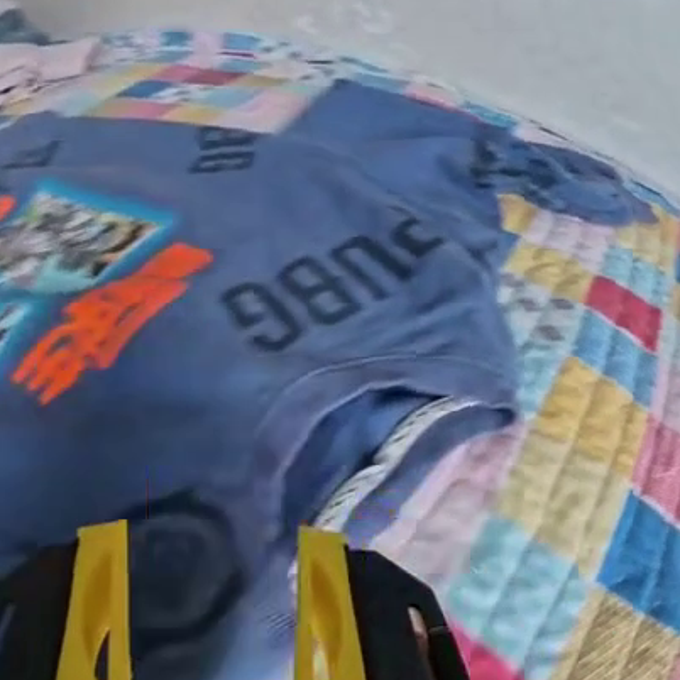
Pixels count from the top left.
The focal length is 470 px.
Input: Please tell me whether pixel <252, 401> or pixel <357, 190> is farther from the camera.
[a] pixel <252, 401>
[b] pixel <357, 190>
Output: b
Input: What distance is pixel <510, 320> from the camera at?
[a] 21.2 cm
[b] 34.2 cm
Output: b
Input: Tell me whether pixel <582, 340> is closer to the camera than pixel <345, 449>.
[a] No
[b] Yes
Output: a
Input: What is the true 3D distance from pixel <158, 146> to pixel <345, 449>?
[a] 38.6 cm
[b] 23.5 cm
Output: a
Input: does pixel <158, 146> sit closer to the lens than pixel <329, 264> does
[a] Yes
[b] No
Output: b
